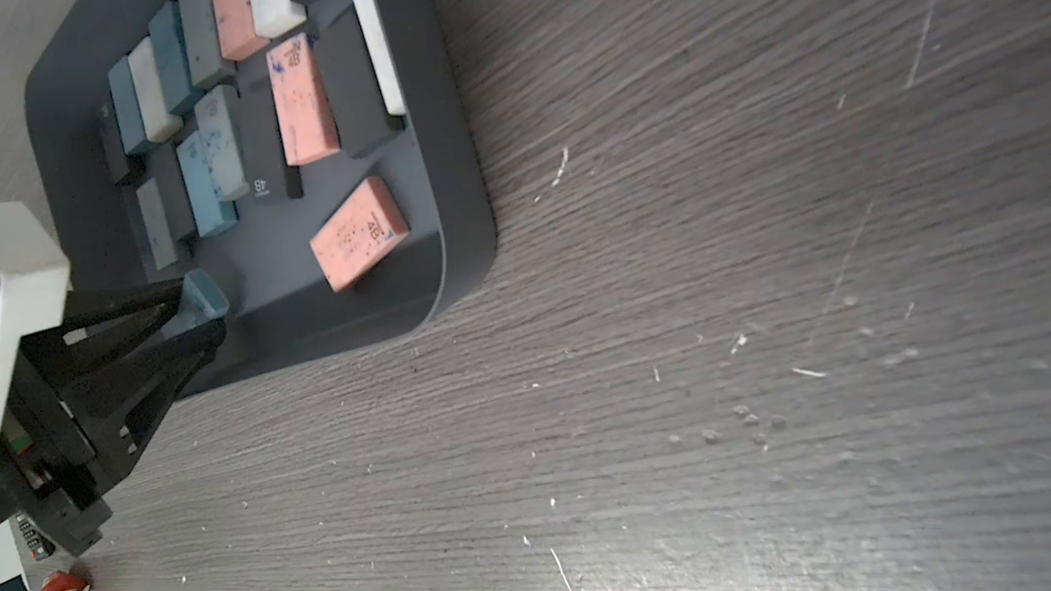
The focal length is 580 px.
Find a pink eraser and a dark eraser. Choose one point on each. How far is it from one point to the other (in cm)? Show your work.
Pink eraser: at (368, 229), depth ≈ 23.3 cm
Dark eraser: at (362, 116), depth ≈ 22.7 cm
Offset in the image plane ≈ 4.0 cm
Depth offset = 23.3 - 22.7 = 0.6 cm
Distance = √(offset in the image plane² + depth offset²) = √(4.0² + 0.6²) = 4.0 cm
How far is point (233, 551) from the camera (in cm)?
36.5
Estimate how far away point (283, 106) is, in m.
0.251
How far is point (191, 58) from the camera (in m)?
0.284
